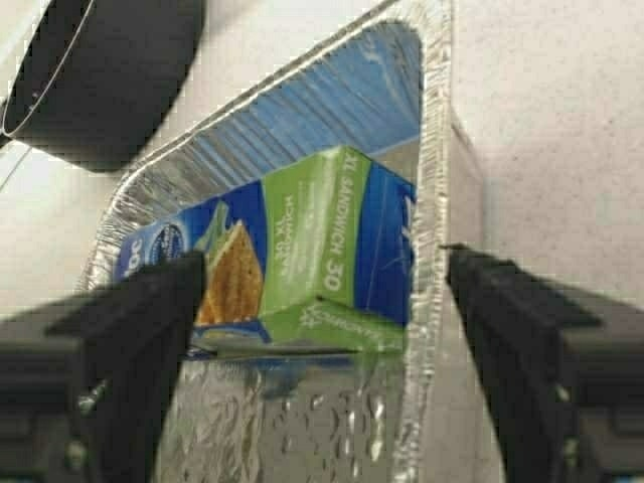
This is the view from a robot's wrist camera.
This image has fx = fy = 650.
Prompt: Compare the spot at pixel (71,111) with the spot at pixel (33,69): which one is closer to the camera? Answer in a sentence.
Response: Between the spot at pixel (33,69) and the spot at pixel (71,111), the nearer to the camera turns out to be the spot at pixel (71,111).

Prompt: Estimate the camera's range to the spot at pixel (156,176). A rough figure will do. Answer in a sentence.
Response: The spot at pixel (156,176) lies at roughly 42 cm from the camera.

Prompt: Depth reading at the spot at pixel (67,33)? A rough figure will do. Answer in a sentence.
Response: By my estimate, the spot at pixel (67,33) is 64 cm from the camera.

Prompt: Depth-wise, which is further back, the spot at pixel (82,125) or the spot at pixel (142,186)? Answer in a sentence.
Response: Comparing the spot at pixel (82,125) with the spot at pixel (142,186), the object at greater depth is the spot at pixel (82,125).

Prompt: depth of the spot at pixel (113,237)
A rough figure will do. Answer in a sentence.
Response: The spot at pixel (113,237) has a depth from the camera of 43 cm.

